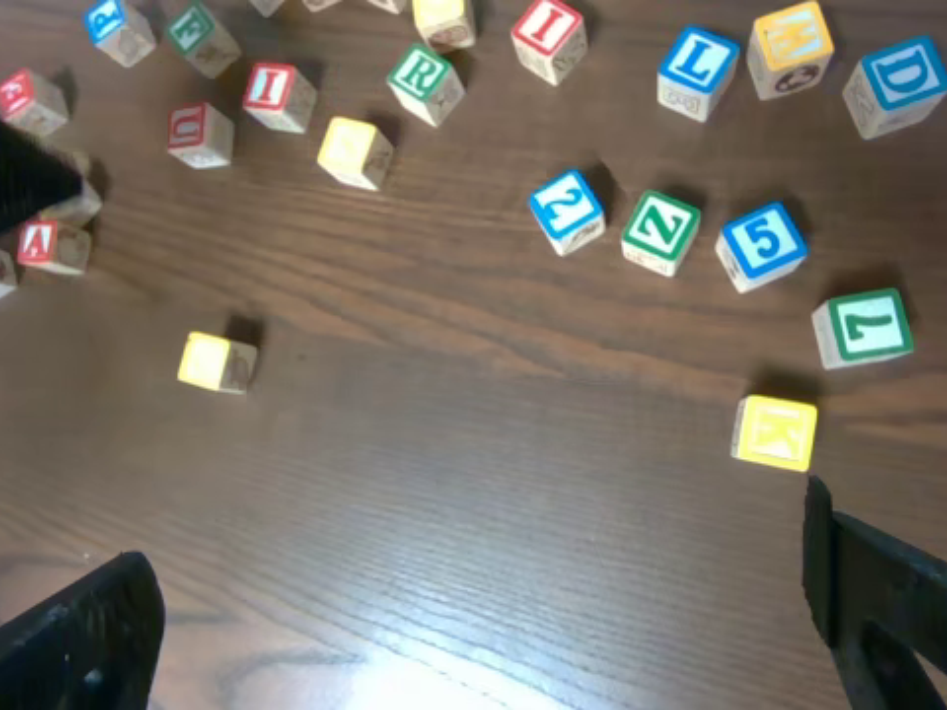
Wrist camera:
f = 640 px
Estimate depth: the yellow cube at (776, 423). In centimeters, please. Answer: Somewhere near 29 cm.
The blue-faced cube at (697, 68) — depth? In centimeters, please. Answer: I'd estimate 33 cm.
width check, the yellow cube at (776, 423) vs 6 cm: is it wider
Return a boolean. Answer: False
